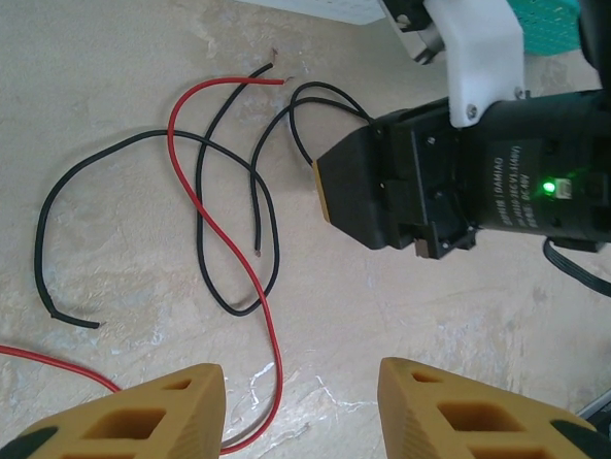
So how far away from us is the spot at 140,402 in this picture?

Roughly 0.071 m from the viewpoint.

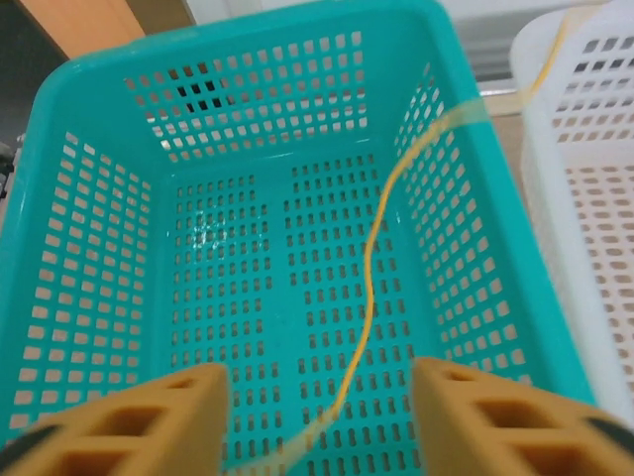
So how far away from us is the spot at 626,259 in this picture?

Roughly 0.257 m from the viewpoint.

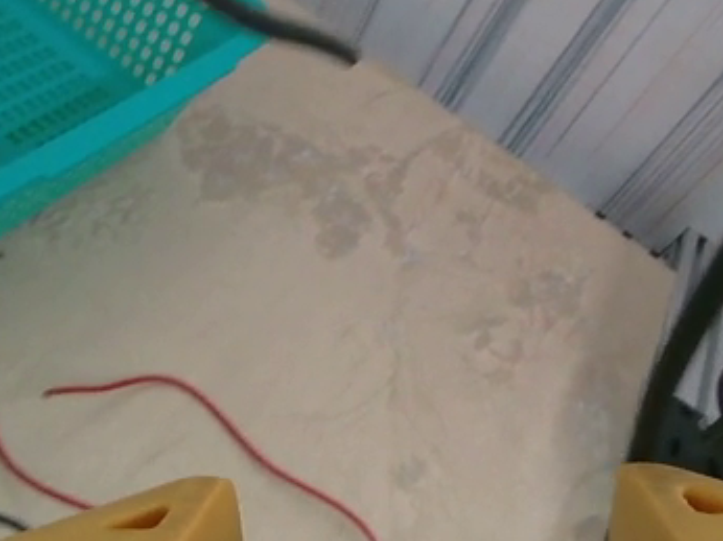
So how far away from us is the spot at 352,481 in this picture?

Roughly 0.449 m from the viewpoint.

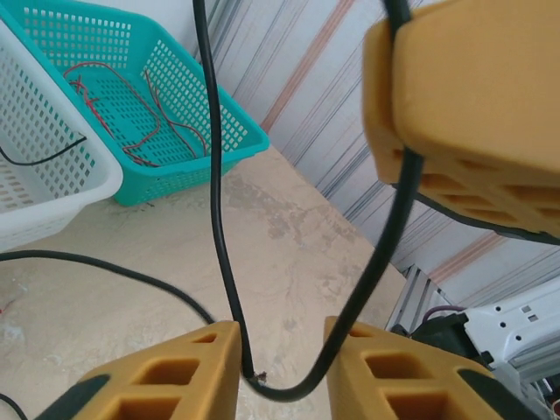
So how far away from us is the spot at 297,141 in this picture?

Roughly 0.813 m from the viewpoint.

